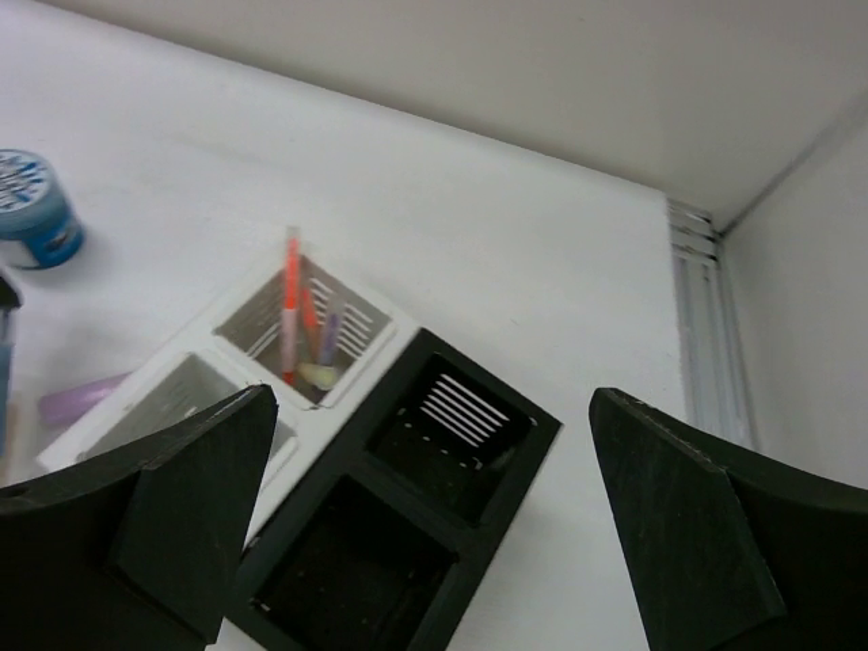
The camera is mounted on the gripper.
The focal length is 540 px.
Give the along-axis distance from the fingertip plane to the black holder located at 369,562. About 3.4 centimetres.
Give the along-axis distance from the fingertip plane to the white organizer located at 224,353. About 10.1 centimetres.
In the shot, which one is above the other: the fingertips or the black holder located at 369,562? The fingertips.
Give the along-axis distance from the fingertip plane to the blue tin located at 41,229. About 23.1 centimetres.
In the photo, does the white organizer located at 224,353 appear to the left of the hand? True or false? True.
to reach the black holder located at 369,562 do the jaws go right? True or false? False.
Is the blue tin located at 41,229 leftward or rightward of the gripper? Left.
